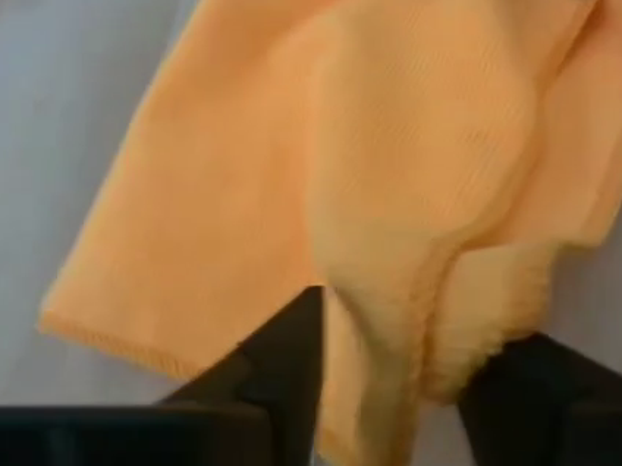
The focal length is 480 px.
<question>Need to know the nearer one: the surface at (228, 327) or the orange towel seen at (390, 331). Answer in a sentence.</question>
<answer>In this photo, of the surface at (228, 327) and the orange towel seen at (390, 331), the one closer to the camera is the orange towel seen at (390, 331).</answer>
<question>Camera distance of the surface at (147, 358)? Answer in a sentence.</question>
<answer>The estimated depth of the surface at (147, 358) from the camera is 14.5 cm.</answer>
<question>Depth to the surface at (188, 280), please. Answer in a sentence.</question>
<answer>In camera coordinates, the surface at (188, 280) has a depth of 15.0 cm.</answer>
<question>Which has the larger distance to the camera, the surface at (395, 219) or the surface at (361, 100)? Answer in a sentence.</question>
<answer>When the surface at (395, 219) and the surface at (361, 100) are compared by camera distance, the farther is the surface at (361, 100).</answer>
<question>What's the camera's distance to the surface at (313, 116)? Answer in a sentence.</question>
<answer>Judging by eye, the surface at (313, 116) is 14.7 cm from the camera.</answer>
<question>Along the viewing direction, how far away is the surface at (344, 27)? Answer in a sentence.</question>
<answer>The depth at the surface at (344, 27) is 15.0 cm.</answer>
<question>Roughly how far is the surface at (344, 27) from the orange towel seen at (390, 331) in the actual scene? Answer in a sentence.</question>
<answer>Between the surface at (344, 27) and the orange towel seen at (390, 331), the distance is 10.2 cm.</answer>
